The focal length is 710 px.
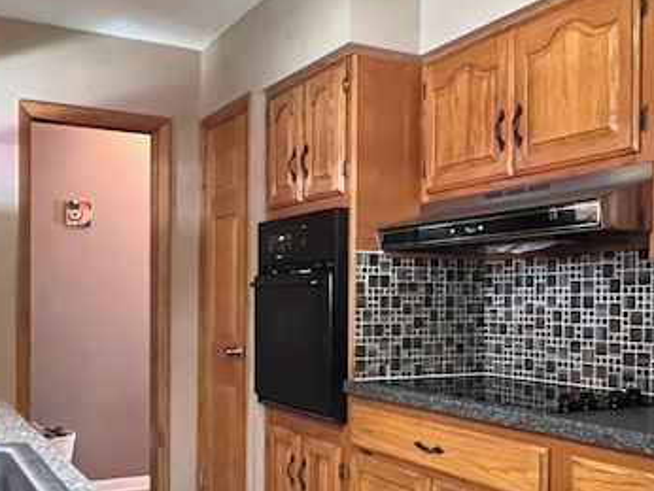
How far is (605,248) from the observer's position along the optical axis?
2.28 m

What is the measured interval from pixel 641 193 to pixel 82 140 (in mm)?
3360

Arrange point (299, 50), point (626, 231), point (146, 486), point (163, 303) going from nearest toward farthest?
point (626, 231) < point (299, 50) < point (163, 303) < point (146, 486)

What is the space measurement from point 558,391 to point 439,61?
1225 millimetres

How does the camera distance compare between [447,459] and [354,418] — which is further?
[354,418]

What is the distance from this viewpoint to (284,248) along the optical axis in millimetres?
2844

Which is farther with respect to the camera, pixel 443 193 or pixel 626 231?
pixel 443 193

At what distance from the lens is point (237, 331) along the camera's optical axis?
10.6 ft

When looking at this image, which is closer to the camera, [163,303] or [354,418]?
[354,418]

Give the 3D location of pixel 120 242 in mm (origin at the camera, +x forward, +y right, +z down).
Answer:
(4482, -1335, -18)

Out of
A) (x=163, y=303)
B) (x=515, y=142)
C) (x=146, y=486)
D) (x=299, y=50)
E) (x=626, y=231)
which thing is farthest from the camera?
(x=146, y=486)

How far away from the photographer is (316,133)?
279 centimetres

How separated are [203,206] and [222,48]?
77 cm

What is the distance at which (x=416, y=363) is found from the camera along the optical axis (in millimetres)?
2669

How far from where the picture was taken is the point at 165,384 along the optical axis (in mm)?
3462

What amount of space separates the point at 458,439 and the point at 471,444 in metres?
0.05

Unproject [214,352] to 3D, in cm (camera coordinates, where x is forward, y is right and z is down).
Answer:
(343, -56, 53)

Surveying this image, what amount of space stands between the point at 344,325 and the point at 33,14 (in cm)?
204

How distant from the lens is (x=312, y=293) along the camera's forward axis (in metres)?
2.62

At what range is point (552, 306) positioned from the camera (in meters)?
2.59

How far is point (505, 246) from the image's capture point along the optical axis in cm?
232

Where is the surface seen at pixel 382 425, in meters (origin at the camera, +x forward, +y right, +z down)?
(2.33, 0.18, 0.60)

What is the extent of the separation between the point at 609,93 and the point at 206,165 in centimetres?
203
